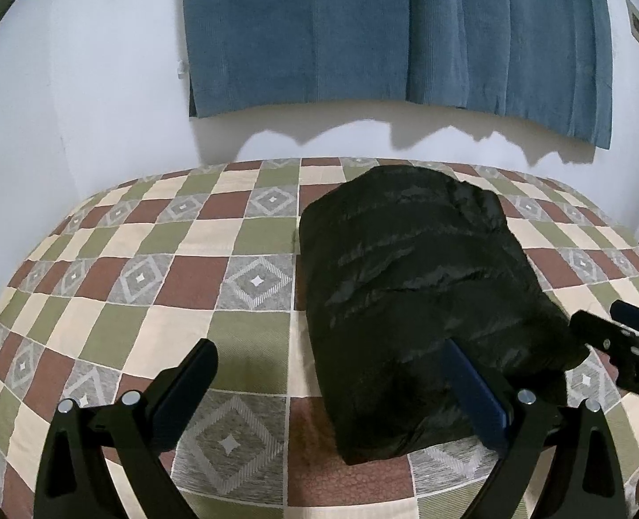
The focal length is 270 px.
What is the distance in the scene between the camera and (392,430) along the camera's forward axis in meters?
0.143

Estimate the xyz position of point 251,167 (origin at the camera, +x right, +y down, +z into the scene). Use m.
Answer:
(-0.175, -0.235, 0.657)

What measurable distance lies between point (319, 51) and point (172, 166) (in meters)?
0.543

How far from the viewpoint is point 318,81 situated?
0.541 metres

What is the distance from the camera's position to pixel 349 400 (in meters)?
0.156

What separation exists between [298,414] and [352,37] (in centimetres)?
71.6

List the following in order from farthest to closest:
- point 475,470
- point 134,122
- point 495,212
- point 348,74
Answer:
point 134,122 → point 348,74 → point 495,212 → point 475,470

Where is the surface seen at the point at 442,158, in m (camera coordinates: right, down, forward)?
(0.388, -0.325, 0.765)

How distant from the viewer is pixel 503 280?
199 millimetres

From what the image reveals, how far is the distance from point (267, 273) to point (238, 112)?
0.540 metres

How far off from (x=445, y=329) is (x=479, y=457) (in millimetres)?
132

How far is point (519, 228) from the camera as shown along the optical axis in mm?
443

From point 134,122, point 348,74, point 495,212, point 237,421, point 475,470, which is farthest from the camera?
point 134,122

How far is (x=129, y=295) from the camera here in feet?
1.090

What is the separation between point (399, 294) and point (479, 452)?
0.526 feet

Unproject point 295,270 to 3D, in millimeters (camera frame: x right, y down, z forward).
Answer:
(-32, 15, 372)

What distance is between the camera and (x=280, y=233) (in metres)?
0.437

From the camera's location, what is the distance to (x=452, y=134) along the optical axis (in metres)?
0.719

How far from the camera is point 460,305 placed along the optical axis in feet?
0.568

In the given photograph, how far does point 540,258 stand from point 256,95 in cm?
67.7

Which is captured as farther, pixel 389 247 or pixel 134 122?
pixel 134 122

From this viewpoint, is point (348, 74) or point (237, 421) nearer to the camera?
point (237, 421)
